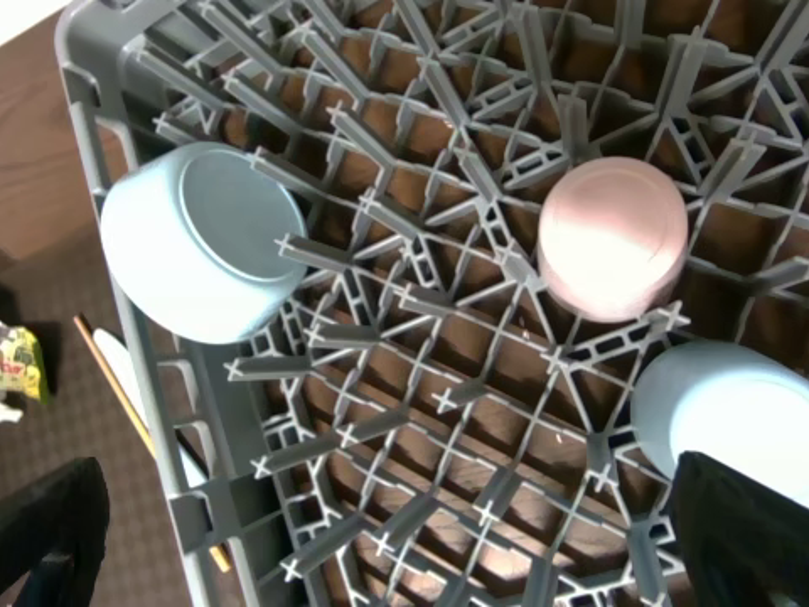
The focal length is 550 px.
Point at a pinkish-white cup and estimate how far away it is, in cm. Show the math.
Position in the image: (612, 218)
Endpoints: (538, 239), (686, 239)
Size in the image = 686 - 538 = 148 px
True size ≈ 5.7 cm
Depth = focal length · true size / size in the image = 550 · 5.7 / 148 = 21.2 cm
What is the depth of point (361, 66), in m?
0.380
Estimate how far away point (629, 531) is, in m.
0.292
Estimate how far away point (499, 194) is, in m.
0.323
